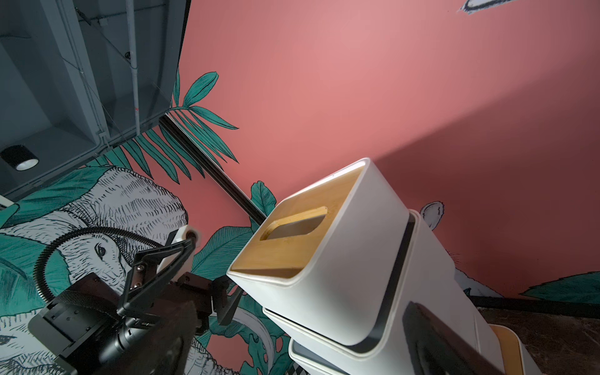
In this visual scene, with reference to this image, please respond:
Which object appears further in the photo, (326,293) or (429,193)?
(429,193)

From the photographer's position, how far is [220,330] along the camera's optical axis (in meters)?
0.71

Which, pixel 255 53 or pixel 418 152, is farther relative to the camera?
pixel 255 53

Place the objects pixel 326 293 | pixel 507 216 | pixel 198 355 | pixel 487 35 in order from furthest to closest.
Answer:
pixel 198 355
pixel 507 216
pixel 487 35
pixel 326 293

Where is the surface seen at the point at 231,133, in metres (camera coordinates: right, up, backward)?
(-0.208, 0.176, -0.668)

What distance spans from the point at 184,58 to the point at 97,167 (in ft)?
1.33

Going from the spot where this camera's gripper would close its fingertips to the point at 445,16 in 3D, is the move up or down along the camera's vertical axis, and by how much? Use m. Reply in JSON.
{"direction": "up", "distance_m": 0.265}

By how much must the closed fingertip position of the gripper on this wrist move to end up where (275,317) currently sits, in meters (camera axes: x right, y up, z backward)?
(-0.023, -0.069, -0.121)

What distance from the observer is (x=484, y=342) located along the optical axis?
0.20 metres

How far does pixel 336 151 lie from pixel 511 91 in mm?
295

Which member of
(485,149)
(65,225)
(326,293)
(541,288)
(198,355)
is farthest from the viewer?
(198,355)

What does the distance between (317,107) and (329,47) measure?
11.2cm

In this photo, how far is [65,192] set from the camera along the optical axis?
0.58 meters

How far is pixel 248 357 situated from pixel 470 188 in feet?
2.65

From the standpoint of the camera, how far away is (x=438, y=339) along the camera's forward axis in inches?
2.81

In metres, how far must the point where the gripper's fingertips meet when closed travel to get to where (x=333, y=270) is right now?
0.04

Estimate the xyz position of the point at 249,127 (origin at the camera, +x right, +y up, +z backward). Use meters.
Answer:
(-0.137, 0.178, -0.610)

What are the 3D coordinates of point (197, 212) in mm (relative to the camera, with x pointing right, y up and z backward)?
(-363, -68, -761)

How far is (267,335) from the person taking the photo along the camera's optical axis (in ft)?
2.58

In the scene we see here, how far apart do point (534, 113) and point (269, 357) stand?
0.92 meters

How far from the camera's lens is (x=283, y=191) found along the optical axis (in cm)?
70.8

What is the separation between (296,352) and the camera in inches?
9.79

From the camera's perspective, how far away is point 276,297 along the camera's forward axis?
0.517ft

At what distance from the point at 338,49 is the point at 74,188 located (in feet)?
2.54

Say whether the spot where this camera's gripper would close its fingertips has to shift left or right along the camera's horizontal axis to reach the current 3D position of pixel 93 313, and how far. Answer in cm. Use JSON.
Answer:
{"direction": "left", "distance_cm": 24.0}

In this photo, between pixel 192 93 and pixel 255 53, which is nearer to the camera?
pixel 255 53

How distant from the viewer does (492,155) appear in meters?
0.34
